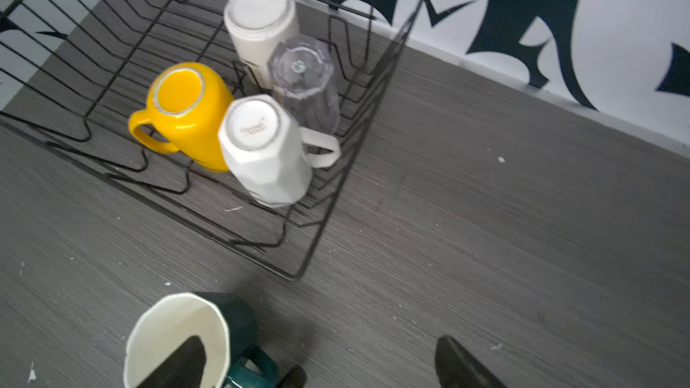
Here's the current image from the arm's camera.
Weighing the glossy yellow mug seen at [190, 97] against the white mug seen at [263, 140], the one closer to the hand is the white mug.
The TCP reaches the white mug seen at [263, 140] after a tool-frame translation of 5.1 cm left, 3.0 cm up and 15.0 cm forward.
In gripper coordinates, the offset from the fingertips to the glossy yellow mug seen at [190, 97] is 12.6 cm left, 5.5 cm up and 19.4 cm forward.
